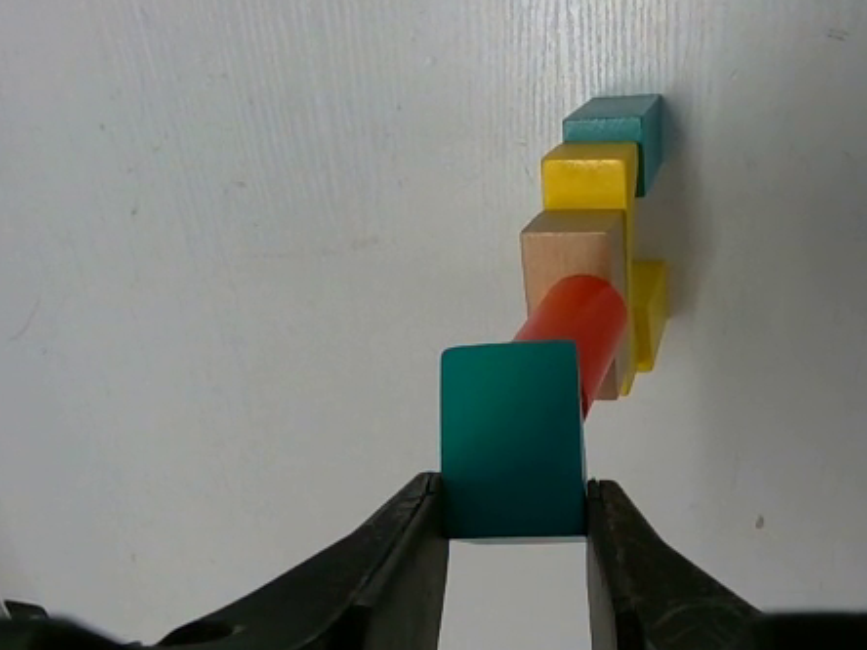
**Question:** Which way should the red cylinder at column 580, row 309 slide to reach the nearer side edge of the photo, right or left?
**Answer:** right

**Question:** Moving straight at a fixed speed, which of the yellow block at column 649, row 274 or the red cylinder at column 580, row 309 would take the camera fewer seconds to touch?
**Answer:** the red cylinder

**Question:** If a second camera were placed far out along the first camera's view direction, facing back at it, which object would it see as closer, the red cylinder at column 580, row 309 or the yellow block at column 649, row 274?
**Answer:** the yellow block

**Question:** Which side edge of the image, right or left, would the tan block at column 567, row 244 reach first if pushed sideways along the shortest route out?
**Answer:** right

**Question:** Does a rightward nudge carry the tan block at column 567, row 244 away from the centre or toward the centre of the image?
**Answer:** away from the centre

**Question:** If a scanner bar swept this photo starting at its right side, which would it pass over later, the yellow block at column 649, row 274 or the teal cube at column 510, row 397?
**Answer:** the teal cube

